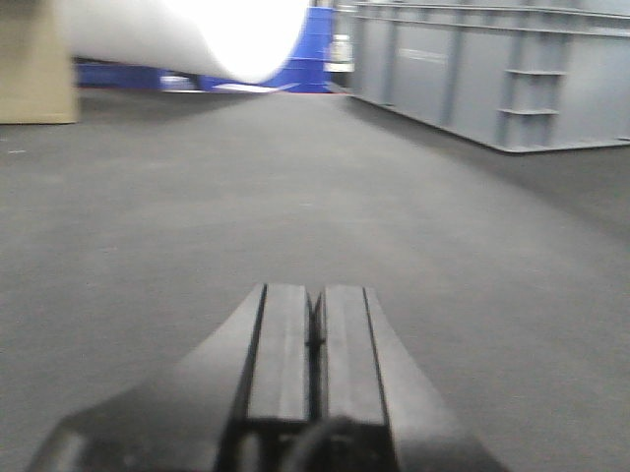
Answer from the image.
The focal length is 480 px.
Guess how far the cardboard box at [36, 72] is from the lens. That's 803 mm.
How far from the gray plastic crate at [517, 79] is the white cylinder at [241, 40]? My estimate is 570 mm.
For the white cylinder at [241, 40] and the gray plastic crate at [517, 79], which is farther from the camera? The white cylinder, I'd say.
